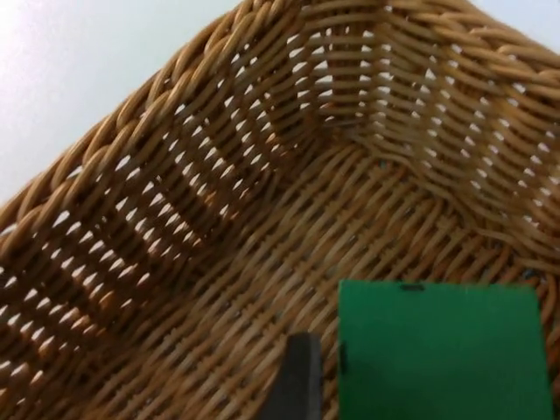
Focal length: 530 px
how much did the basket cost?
i can't tell the price of the basket from a photo.

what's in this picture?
it's a close view into a brown woven basket on a pale surface, with a green block at the bottom right and a dark gripper part beside it.

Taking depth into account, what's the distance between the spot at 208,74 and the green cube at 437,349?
They're about 11 centimetres apart.

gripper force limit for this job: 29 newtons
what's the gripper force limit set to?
it's set to 29 newtons.

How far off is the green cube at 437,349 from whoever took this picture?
It's about 13 centimetres away.

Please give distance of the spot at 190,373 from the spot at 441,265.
I'd say 10 centimetres.

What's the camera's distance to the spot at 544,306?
I'd estimate 18 centimetres.

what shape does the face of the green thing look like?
it looks roughly square.

